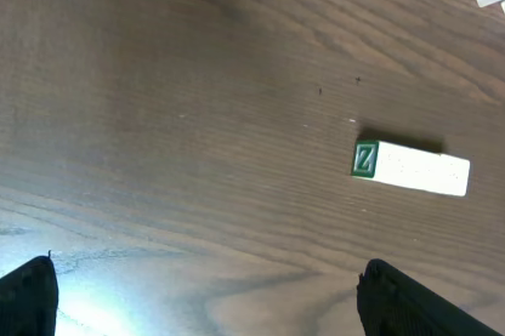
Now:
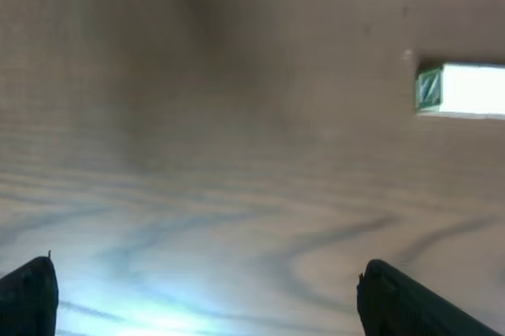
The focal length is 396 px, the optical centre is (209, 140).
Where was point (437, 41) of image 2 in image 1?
[381, 114]
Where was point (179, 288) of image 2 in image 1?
[95, 318]
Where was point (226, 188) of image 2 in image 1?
[159, 226]
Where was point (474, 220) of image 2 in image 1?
hidden
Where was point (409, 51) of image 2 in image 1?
[353, 119]
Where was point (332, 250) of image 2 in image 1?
[250, 297]
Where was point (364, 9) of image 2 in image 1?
[320, 72]
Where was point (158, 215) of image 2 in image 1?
[86, 243]
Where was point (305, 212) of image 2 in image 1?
[231, 258]
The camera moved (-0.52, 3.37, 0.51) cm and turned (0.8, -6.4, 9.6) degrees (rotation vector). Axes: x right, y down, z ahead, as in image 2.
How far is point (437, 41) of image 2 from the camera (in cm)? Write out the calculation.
Same point in image 1: (381, 114)
Lens distortion: small
Without the rotation = (381, 114) rotated by (-0.8, 6.4, -9.6) degrees = (429, 84)
Parallax in y = 84 - 41 = 43 px
Pixels from centre = 84 - 140 = -56 px
Depth = (focal length × move down - pixels from centre × move ahead) / parallax = (396 × 3.37 - (-56) × 0.51) / 43 = (1334.52 - (-28.56)) / 43 = 1363.08 / 43 = 31.7 cm
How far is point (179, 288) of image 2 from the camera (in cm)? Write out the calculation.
Same point in image 1: (95, 318)
Lens distortion: small
Without the rotation = (95, 318) rotated by (-0.8, 6.4, -9.6) degrees = (172, 333)
Parallax in y = 333 - 288 = 45 px
Pixels from centre = 333 - 140 = 193 px
Depth = (focal length × move down - pixels from centre × move ahead) / parallax = (396 × 3.37 - 193 × 0.51) / 45 = (1334.52 - 98.43) / 45 = 1236.09 / 45 = 27.5 cm
